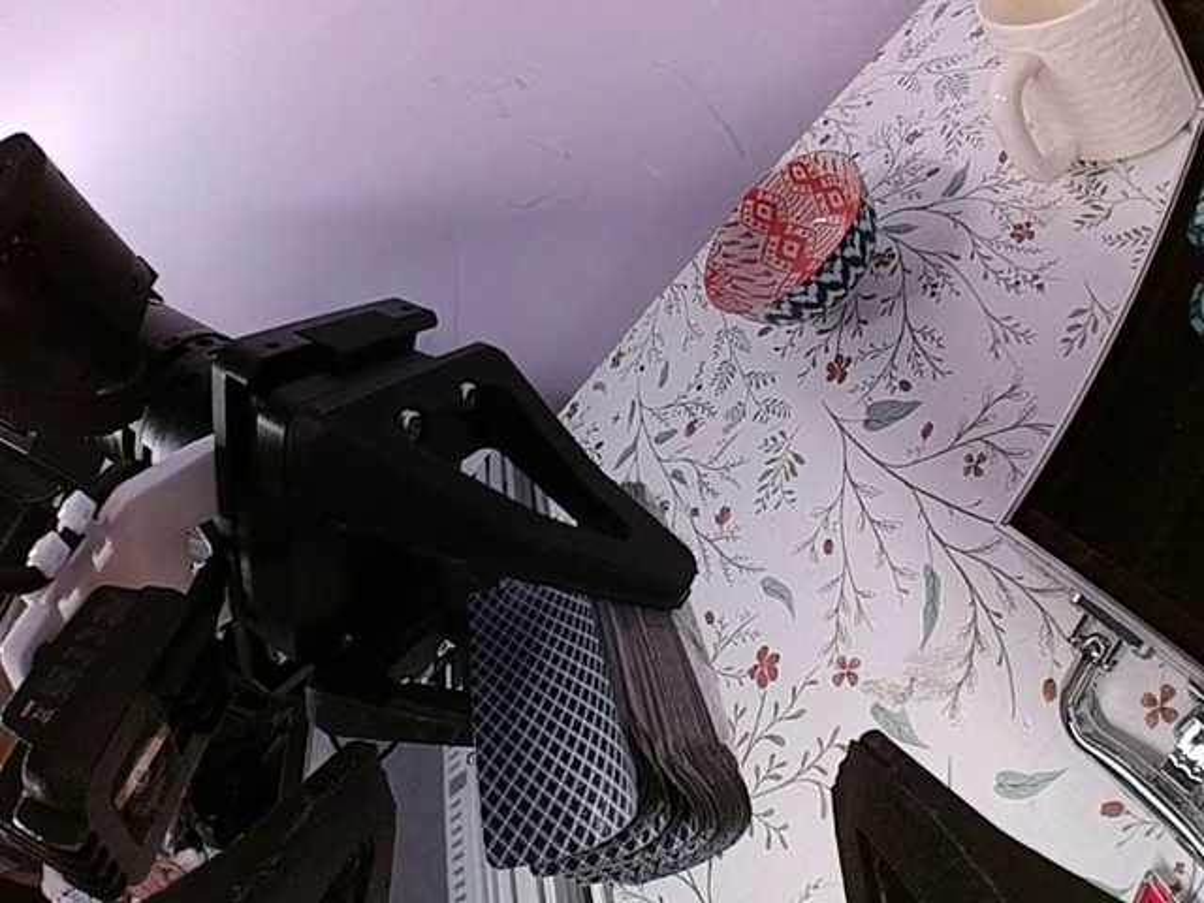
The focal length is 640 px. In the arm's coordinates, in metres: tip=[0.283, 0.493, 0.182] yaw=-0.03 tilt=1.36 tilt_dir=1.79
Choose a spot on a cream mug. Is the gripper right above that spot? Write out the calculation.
Cream mug: pixel (1093, 70)
Where the gripper would land: (635, 780)
Error right in the picture ~ 0.207 m
Error up in the picture ~ 0.215 m
Picture right, in the arm's axes = (cos(yaw), sin(yaw)) = (cos(-0.03), sin(-0.03)) = (1.000, -0.030)
Picture up, in the arm's axes = (-sin(yaw), cos(yaw)) = (0.030, 1.000)
Move = error right * picture right + error up * picture up = 0.207 * (1.000, -0.030) + 0.215 * (0.030, 1.000) = (0.213, 0.209) m
New position = tip + move = (0.283, 0.493) + (0.213, 0.209) = (0.496, 0.702) m
Distance to move = sqrt(0.213**2 + 0.209**2) = 0.298 m
Lined up (within 0.02 m)? 0.298 >= 0.02, so no
